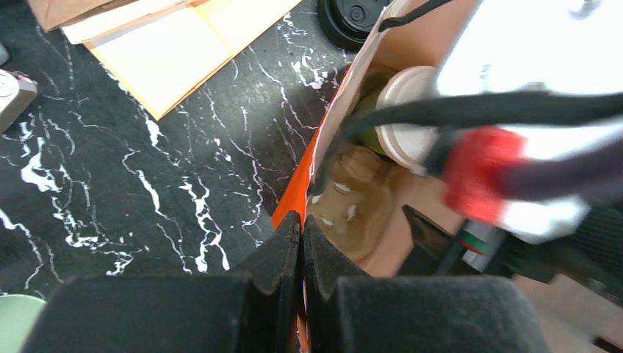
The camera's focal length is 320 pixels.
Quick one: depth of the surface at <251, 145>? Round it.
37 centimetres
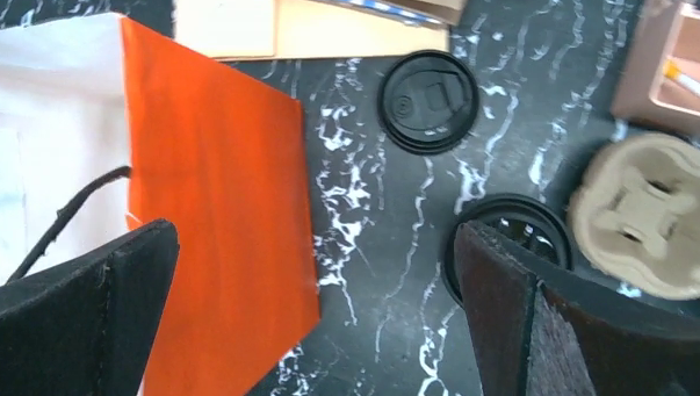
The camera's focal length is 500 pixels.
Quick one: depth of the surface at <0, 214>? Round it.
28 centimetres
